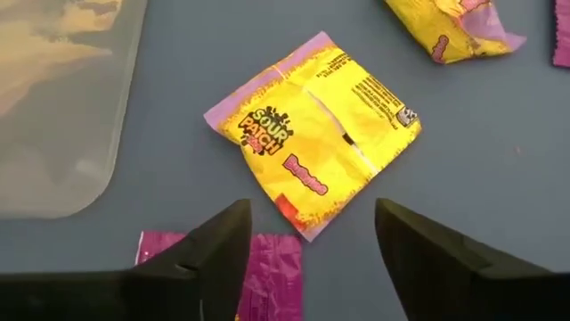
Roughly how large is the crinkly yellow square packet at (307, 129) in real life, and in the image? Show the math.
Real size ≈ 7.9 cm
Edges: (256, 179), (367, 71)
Size in the image = √((367 − 256)² + (179 − 71)²) = 155 px
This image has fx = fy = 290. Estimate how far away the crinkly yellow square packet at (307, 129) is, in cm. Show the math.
Distance = focal length × real size ÷ size in the image = 290 × 7.9 ÷ 155 = 14.8 cm
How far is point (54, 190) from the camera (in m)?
0.136
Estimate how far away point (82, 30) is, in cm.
16.4
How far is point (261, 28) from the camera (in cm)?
17.0
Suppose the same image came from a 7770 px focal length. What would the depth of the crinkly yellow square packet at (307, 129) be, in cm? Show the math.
Distance = focal length × real size ÷ size in the image = 7770 × 7.9 ÷ 155 = 396.0 cm
